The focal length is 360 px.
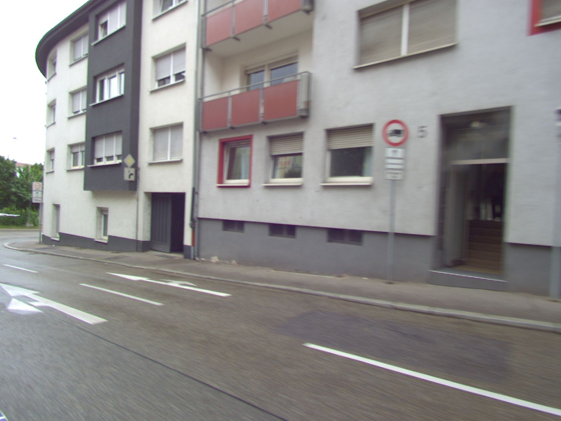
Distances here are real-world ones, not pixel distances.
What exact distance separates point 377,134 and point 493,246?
4.36 meters

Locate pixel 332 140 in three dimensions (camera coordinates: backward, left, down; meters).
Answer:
(-9.42, -1.32, -1.74)

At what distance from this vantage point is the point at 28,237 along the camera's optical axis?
1571 inches

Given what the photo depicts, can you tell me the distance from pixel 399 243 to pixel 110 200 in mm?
12966

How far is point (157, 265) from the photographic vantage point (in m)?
12.4

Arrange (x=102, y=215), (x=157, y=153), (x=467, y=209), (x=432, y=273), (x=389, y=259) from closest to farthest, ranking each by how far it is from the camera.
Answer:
1. (x=432, y=273)
2. (x=389, y=259)
3. (x=467, y=209)
4. (x=157, y=153)
5. (x=102, y=215)

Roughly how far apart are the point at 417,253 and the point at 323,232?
91.8 inches

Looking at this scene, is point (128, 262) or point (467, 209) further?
point (128, 262)

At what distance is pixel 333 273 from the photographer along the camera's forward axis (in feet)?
30.2

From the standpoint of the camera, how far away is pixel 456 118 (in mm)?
7762

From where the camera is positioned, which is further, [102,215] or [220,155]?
[102,215]

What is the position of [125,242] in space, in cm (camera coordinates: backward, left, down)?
(-1505, 666, 133)

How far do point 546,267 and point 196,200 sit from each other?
944 centimetres

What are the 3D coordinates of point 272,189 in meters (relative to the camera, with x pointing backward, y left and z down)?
(-10.33, 0.23, -0.57)

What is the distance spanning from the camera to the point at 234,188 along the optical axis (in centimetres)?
1121

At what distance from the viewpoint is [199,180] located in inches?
483

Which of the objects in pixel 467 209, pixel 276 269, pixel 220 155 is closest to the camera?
pixel 467 209

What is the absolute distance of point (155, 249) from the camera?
1439 cm

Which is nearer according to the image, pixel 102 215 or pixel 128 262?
pixel 128 262

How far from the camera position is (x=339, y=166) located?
10267 millimetres

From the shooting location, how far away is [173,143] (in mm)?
13547

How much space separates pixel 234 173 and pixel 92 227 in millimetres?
8297

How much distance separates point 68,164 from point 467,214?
19317 mm
